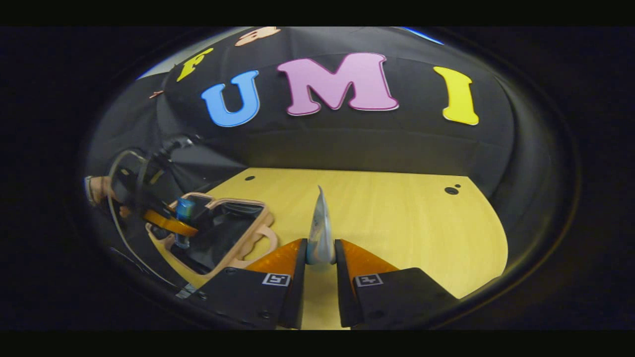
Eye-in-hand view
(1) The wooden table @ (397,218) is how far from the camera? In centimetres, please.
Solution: 34.7 cm.
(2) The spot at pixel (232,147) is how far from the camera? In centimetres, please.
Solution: 63.4 cm.
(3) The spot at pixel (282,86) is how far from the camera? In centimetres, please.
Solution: 38.8 cm.
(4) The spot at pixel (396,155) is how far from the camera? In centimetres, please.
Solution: 49.2 cm.
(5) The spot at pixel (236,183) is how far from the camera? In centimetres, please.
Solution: 66.0 cm.
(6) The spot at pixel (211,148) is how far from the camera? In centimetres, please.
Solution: 58.1 cm.
